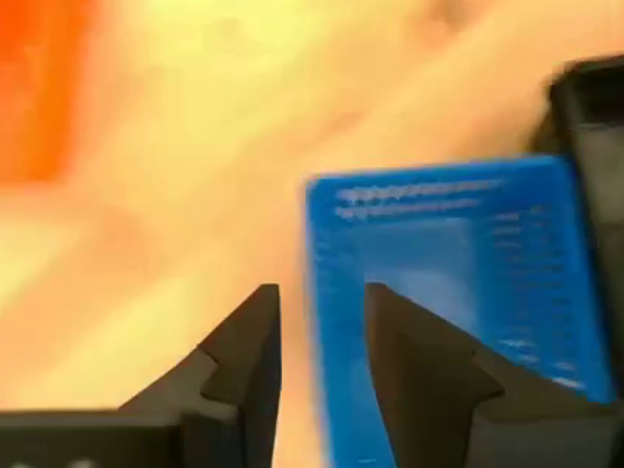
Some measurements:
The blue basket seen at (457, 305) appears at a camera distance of 0.25 metres.
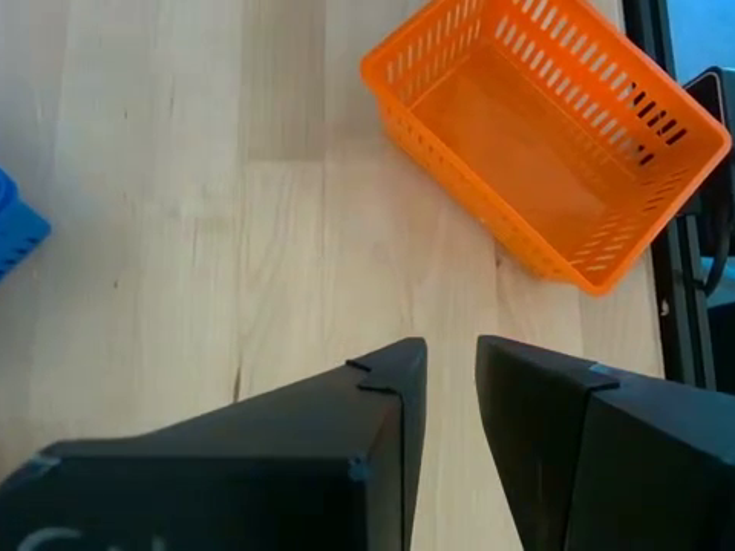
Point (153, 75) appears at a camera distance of 0.28 metres.
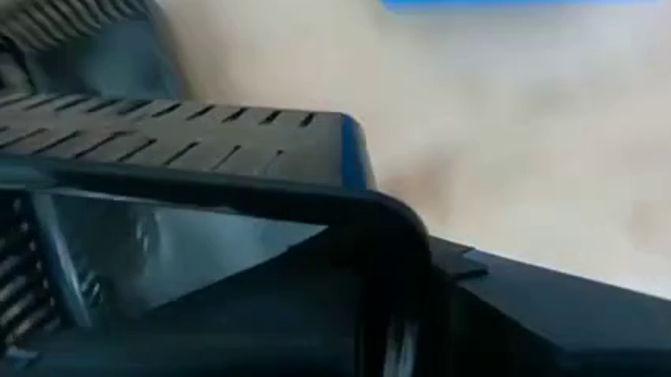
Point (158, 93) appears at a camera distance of 0.28 metres.
